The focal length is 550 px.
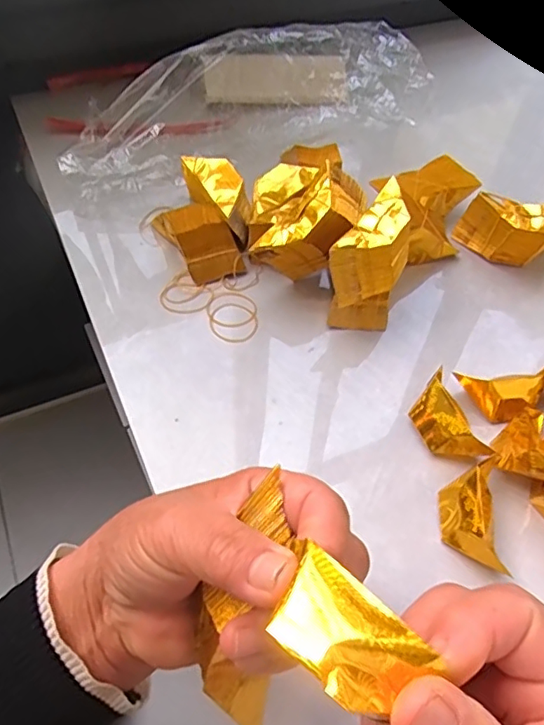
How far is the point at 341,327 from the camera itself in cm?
43.1

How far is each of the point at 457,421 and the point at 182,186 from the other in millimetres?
334

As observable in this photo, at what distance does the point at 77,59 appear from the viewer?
605 mm

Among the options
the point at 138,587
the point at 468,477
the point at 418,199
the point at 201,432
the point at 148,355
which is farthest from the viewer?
the point at 418,199

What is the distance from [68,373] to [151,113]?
591 mm

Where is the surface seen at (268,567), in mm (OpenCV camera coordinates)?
(-1, 67, 180)

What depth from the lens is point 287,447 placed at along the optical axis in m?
0.367

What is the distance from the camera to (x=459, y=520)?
0.326 m

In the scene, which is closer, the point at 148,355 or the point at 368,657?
the point at 368,657

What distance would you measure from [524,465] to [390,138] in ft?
1.297

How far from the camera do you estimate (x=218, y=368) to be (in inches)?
15.98

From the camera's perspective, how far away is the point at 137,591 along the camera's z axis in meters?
0.215

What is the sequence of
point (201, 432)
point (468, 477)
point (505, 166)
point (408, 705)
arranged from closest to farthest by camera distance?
1. point (408, 705)
2. point (468, 477)
3. point (201, 432)
4. point (505, 166)

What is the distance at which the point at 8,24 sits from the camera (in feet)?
1.720

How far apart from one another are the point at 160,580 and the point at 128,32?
61.7 centimetres

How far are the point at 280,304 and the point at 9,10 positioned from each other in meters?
0.381

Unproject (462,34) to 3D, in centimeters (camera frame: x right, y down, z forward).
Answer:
(26.4, -45.5, 76.8)

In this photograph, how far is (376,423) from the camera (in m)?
0.383

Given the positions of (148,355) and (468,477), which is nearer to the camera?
(468,477)

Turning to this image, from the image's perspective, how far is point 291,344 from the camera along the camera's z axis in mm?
419

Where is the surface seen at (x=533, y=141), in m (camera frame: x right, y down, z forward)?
(0.288, -0.244, 0.612)

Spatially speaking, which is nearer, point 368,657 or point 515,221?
point 368,657

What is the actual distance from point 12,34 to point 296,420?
470mm
